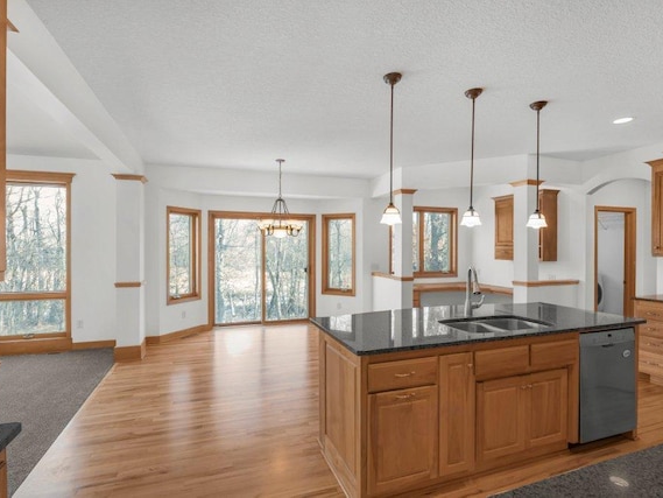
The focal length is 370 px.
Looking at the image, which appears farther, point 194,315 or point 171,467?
point 194,315

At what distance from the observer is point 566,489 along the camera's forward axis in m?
0.90

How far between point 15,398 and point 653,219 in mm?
6903

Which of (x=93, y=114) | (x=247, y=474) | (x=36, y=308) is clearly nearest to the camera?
(x=247, y=474)

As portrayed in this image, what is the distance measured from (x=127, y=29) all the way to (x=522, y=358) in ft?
10.1

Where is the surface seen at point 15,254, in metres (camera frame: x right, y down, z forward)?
(-4.32, 0.08, 4.88)

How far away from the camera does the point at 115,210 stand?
4963mm

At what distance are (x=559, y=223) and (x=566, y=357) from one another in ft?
12.1

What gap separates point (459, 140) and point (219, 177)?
3489 millimetres

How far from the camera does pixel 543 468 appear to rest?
2.49m

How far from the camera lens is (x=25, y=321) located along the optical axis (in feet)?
16.2

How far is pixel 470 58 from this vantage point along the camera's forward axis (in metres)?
2.38

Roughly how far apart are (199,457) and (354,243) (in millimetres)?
4766

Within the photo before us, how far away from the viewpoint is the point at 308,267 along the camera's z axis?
7089 millimetres

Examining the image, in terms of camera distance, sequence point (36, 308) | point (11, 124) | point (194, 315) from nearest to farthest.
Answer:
point (11, 124) → point (36, 308) → point (194, 315)

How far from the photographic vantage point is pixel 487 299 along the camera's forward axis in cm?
678

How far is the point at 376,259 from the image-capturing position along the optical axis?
675cm

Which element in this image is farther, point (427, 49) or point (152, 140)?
point (152, 140)

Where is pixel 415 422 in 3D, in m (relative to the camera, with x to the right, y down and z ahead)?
(0.49, 1.01, 2.17)

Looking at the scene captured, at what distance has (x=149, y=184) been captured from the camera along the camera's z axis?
5276 mm

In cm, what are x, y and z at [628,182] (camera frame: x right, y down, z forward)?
(440, -99, 564)

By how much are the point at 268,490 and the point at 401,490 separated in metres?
0.80
